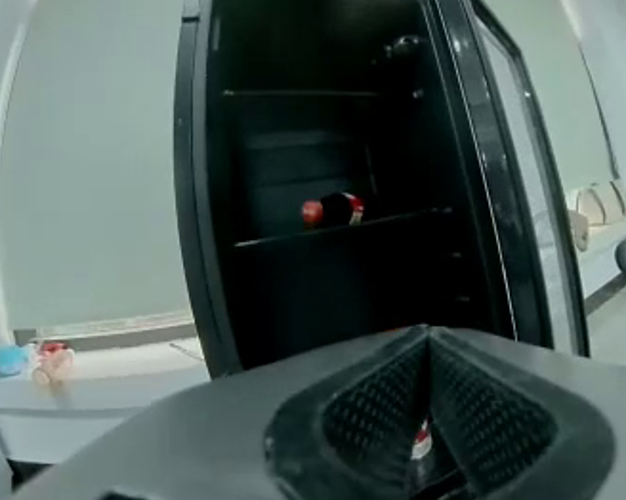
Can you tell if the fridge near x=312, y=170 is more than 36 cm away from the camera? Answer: yes
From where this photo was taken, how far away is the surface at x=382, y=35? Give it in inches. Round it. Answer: about 16 in
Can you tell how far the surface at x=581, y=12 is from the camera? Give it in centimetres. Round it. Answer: about 113 cm
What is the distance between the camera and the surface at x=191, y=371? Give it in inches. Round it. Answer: about 35 in
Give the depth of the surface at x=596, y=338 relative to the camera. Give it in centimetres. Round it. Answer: about 88 cm
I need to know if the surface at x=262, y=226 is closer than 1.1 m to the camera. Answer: yes
